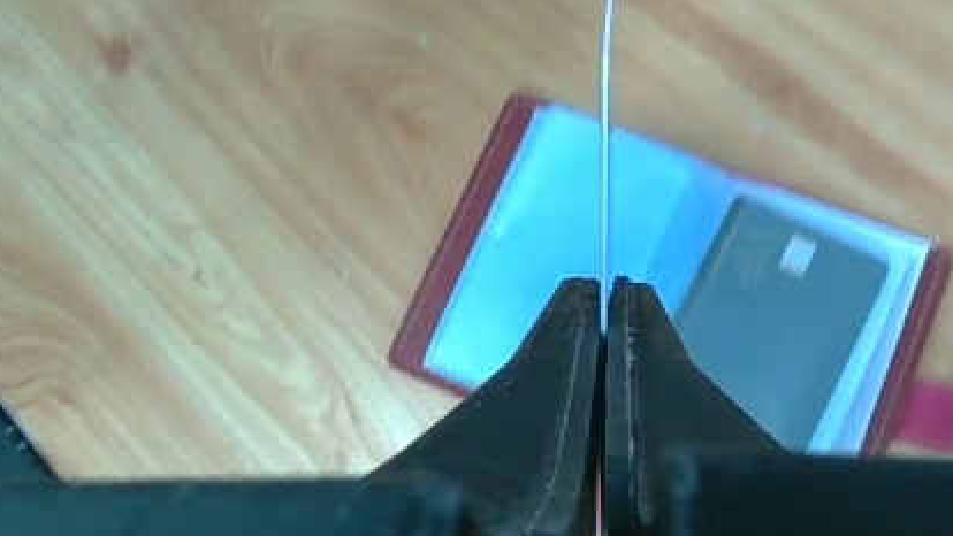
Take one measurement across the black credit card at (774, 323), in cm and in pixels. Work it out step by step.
True size ≈ 5.3 cm
Edge pixels: (693, 283), (847, 360)
Size in pixels = sqrt((847 - 693)^2 + (360 - 283)^2) = 172 px
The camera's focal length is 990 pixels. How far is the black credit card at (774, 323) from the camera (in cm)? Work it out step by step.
Distance = focal length * true size / size in pixels = 990 * 5.3 / 172 = 30.5 cm
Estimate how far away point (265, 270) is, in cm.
34.9
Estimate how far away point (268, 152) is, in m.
0.363
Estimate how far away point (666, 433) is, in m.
0.088
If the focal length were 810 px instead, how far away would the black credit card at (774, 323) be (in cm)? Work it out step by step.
Distance = focal length * true size / size in pixels = 810 * 5.3 / 172 = 25.0 cm
